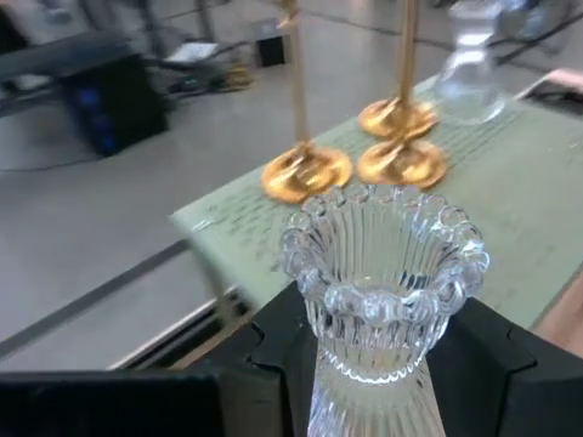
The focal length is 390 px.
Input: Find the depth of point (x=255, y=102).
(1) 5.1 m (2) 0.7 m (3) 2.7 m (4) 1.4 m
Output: 3
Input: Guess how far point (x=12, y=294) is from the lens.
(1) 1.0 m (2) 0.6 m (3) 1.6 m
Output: 3
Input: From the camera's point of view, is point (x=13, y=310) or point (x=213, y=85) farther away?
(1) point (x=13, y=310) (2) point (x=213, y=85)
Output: 2
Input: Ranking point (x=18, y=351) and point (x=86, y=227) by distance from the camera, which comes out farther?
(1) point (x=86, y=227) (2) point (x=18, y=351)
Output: 1
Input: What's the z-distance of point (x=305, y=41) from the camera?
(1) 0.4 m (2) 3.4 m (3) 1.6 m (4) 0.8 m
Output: 2
